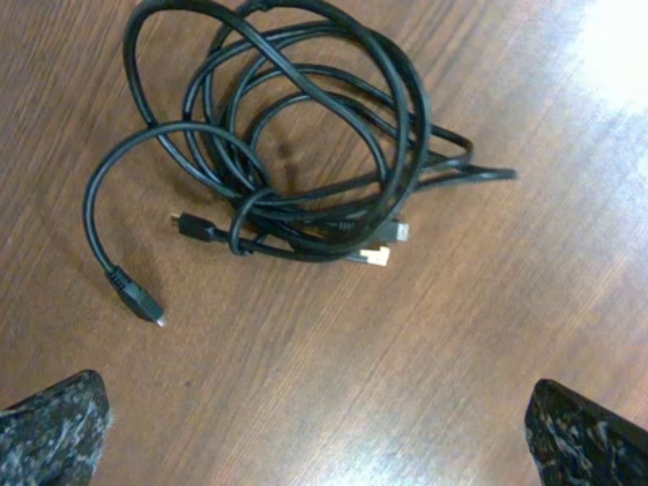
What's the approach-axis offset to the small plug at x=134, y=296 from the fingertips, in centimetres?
15.1 centimetres
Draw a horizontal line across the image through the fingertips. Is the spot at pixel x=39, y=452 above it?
no
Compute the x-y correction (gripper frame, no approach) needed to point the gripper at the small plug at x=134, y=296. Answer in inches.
left: 4.5 inches; down: 2.8 inches
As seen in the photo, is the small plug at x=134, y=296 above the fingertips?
yes
